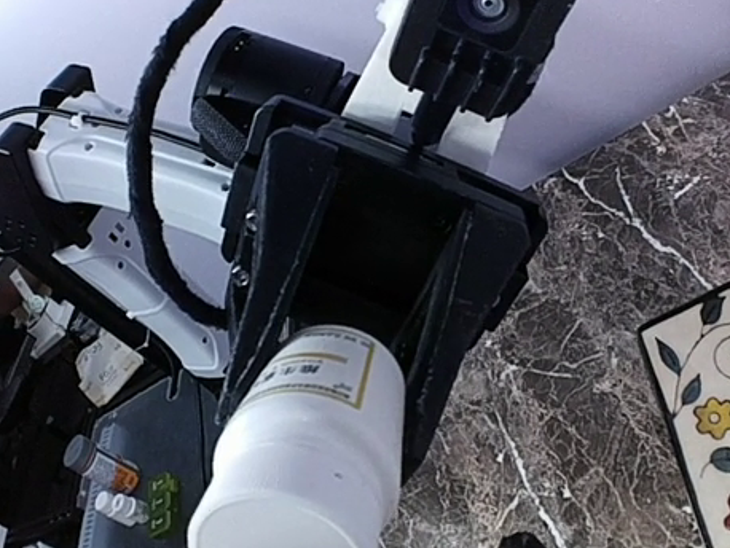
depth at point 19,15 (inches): 19
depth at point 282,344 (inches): 5
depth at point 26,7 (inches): 19
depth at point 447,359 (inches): 5
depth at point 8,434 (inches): 102
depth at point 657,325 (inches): 16
